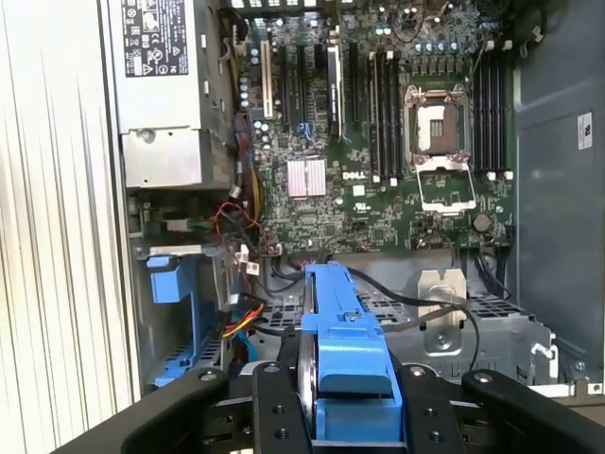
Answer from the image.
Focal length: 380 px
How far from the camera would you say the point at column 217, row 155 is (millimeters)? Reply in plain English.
The depth of the point at column 217, row 155 is 359 mm.

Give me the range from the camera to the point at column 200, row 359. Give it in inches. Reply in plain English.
Relative to the camera, the point at column 200, row 359 sits at a depth of 14.3 in.

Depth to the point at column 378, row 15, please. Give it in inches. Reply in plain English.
The distance from the camera to the point at column 378, row 15 is 17.0 in.

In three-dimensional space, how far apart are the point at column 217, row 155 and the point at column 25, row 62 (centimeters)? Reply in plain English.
The direct distance between the point at column 217, row 155 and the point at column 25, row 62 works out to 31.0 cm.

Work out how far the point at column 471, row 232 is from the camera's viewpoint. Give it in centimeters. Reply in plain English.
From the viewpoint of this photo, the point at column 471, row 232 is 45.6 cm away.

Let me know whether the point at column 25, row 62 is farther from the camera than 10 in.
yes

